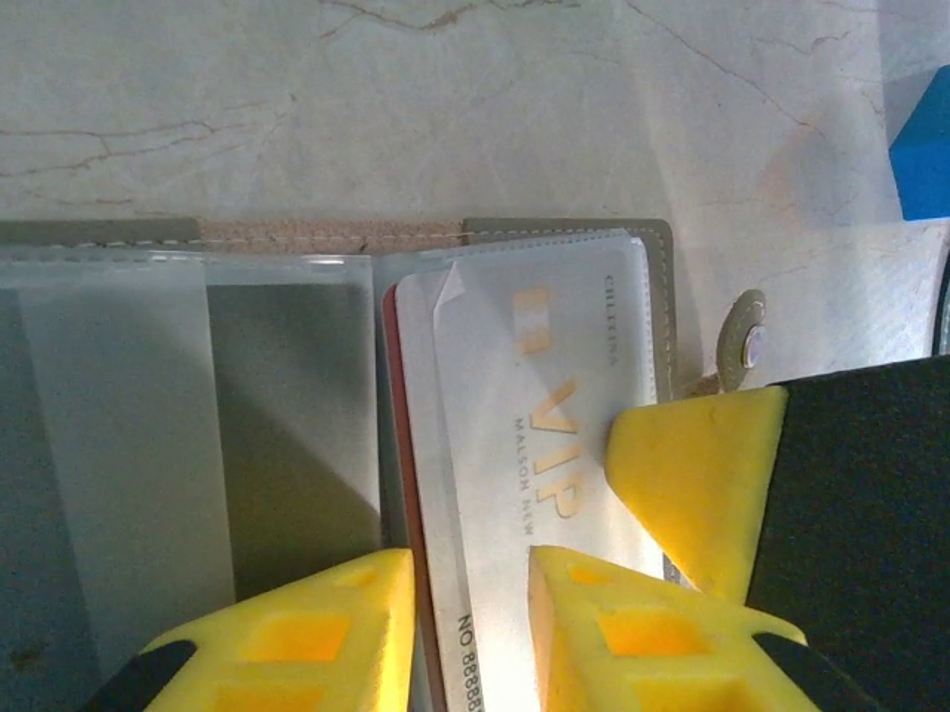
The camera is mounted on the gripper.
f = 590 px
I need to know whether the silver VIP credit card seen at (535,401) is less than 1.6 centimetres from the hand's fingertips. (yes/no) No
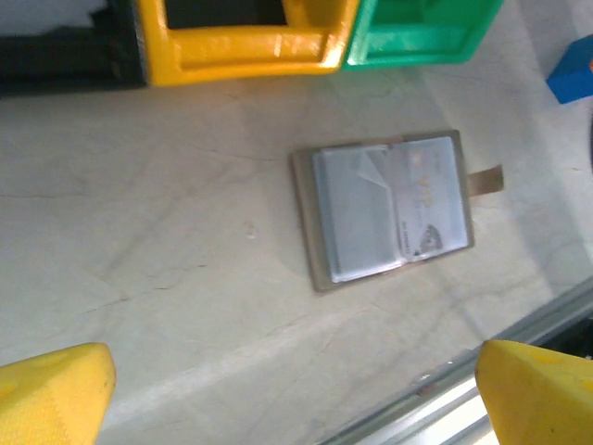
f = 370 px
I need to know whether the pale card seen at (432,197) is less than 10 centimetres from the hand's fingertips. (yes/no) No
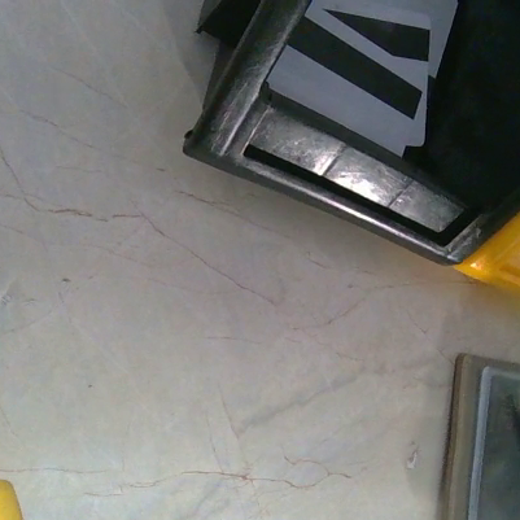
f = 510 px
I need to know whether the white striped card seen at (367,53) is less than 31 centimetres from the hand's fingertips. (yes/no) Yes
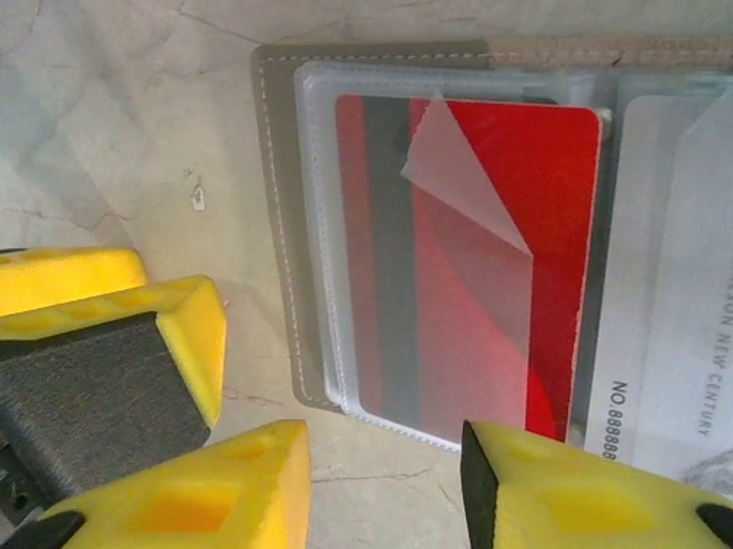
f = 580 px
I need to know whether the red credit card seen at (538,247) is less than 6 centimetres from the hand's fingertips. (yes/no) Yes
